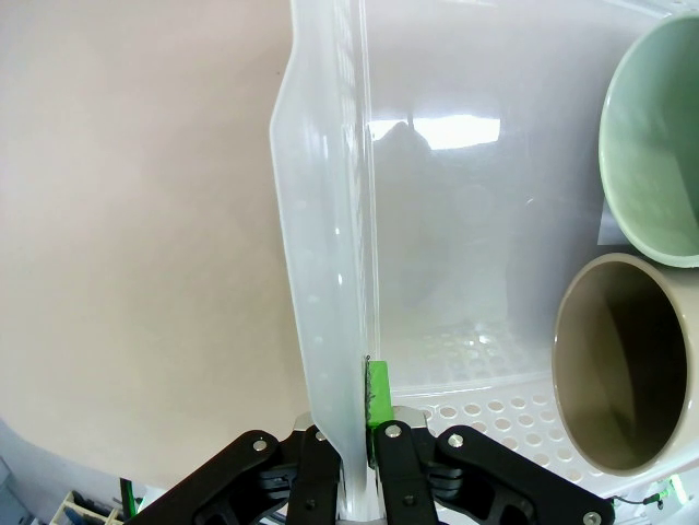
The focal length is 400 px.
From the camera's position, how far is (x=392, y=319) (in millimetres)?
200

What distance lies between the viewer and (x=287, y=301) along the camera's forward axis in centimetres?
20.2

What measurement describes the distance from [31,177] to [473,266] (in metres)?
0.263

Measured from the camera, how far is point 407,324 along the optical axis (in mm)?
200

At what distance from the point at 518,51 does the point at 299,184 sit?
129 millimetres

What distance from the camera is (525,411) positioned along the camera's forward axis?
0.204 metres

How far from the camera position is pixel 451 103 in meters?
0.154

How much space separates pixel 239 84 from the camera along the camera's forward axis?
0.158 metres

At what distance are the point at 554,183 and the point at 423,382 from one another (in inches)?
5.05

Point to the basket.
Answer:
(328,273)

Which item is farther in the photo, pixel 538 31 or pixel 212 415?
pixel 212 415

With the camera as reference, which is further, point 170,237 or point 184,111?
point 170,237

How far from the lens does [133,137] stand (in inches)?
6.72

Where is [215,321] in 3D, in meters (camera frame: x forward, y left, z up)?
(0.211, 0.075, -0.029)

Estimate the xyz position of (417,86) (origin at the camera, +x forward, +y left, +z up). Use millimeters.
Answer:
(152, -29, 76)

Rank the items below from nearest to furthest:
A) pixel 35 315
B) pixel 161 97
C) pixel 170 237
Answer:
pixel 161 97, pixel 170 237, pixel 35 315

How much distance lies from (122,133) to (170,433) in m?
0.214

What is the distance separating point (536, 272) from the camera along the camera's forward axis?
0.182 meters
